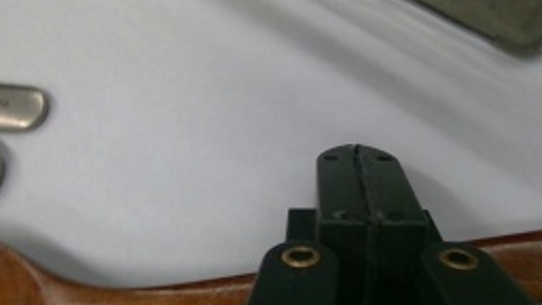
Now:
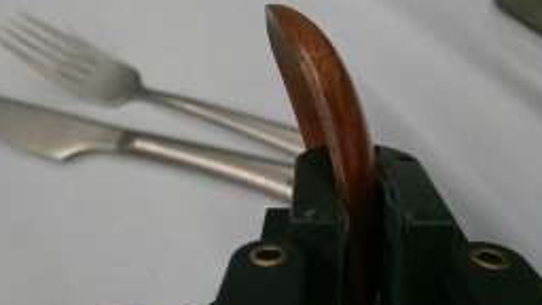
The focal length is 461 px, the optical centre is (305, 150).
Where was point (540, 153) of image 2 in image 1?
[193, 37]
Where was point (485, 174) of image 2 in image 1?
[126, 79]
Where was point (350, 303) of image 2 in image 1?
on the gripper
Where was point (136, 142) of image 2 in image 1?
out of view
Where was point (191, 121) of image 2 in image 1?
out of view
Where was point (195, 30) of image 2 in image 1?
out of view
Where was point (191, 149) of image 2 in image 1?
out of view
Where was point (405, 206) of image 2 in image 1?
on the gripper
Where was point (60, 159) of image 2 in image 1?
out of view
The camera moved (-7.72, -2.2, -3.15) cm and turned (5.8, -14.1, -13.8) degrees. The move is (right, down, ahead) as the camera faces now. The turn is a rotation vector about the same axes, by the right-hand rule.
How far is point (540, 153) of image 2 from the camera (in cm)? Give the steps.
In image 1: (193, 37)
Lens distortion: small
Corrected for the turn = (193, 37) rotated by (-5.8, 14.1, 13.8) degrees = (332, 78)
Parallax in x = 332 - 540 = -208 px
Pixels from centre = 332 - 305 = 27 px
Depth = (focal length * move right - pixels from centre * move ahead) / parallax = (461 * (-7.72) - 27 * (-3.15)) / (-208) = (-3558.92 - (-85.05)) / (-208) = -3473.87 / (-208) = 16.7 cm
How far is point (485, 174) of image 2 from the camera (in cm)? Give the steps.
In image 1: (126, 79)
Lens distortion: small
Corrected for the turn = (126, 79) rotated by (-5.8, 14.1, 13.8) degrees = (263, 104)
Parallax in x = 263 - 485 = -222 px
Pixels from centre = 263 - 305 = -42 px
Depth = (focal length * move right - pixels from centre * move ahead) / parallax = (461 * (-7.72) - (-42) * (-3.15)) / (-222) = (-3558.92 - 132.3) / (-222) = -3691.22 / (-222) = 16.6 cm
